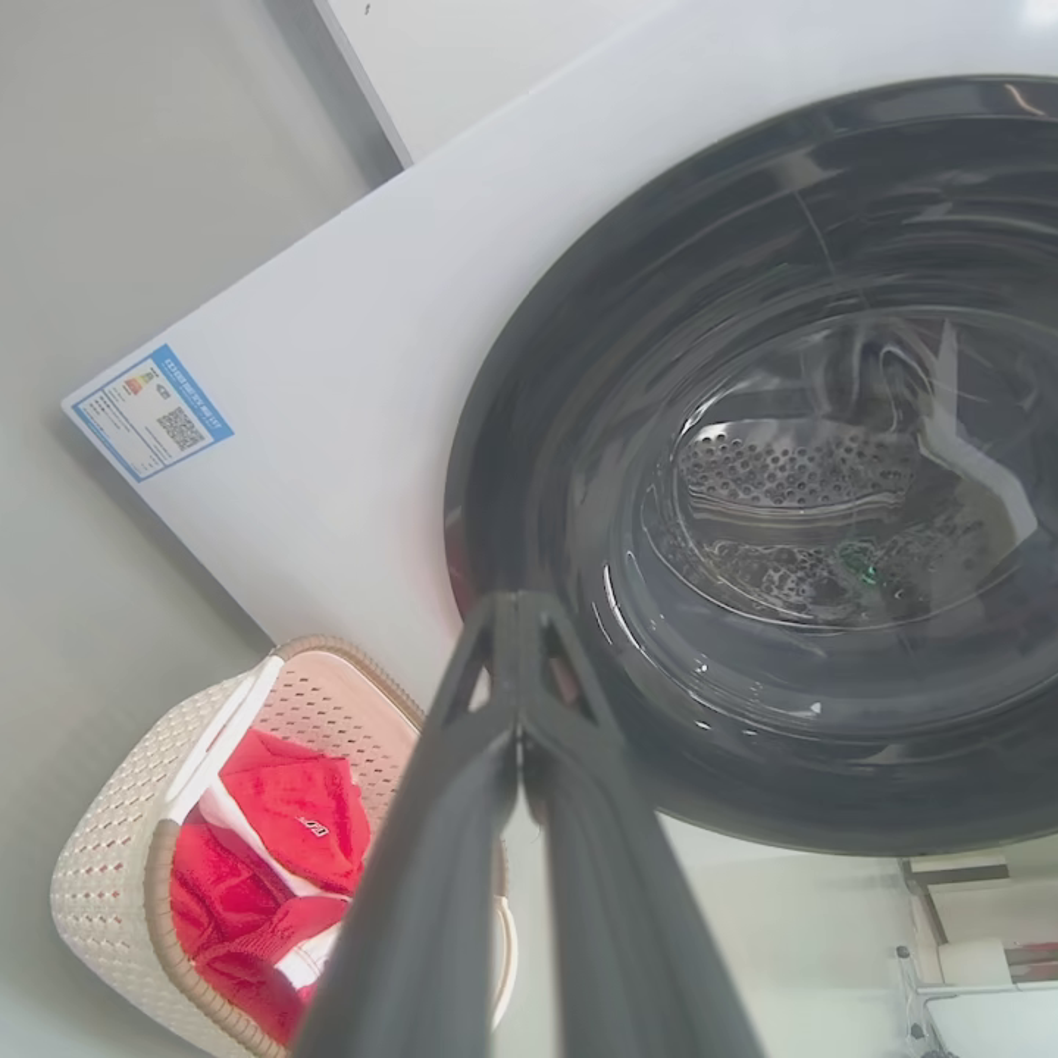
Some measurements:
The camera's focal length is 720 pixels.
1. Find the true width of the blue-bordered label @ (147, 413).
Around 0.065 metres, I'd say.
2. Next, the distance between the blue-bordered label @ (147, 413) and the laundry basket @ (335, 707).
About 0.237 metres, straight-line.
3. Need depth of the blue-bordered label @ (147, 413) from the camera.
0.474 metres, roughly.
